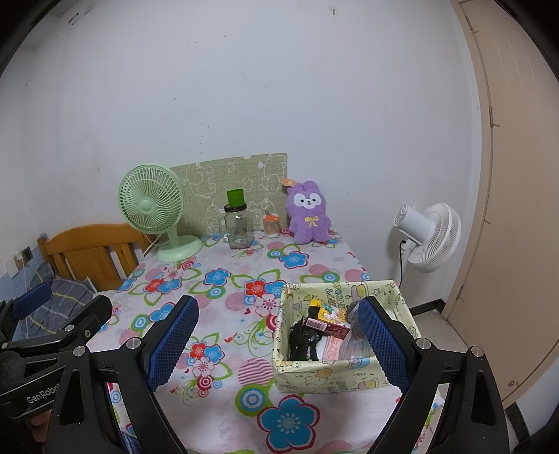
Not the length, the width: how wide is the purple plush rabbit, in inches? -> 5.0 in
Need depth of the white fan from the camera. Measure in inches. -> 26.3 in
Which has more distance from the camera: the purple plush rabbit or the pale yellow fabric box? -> The purple plush rabbit
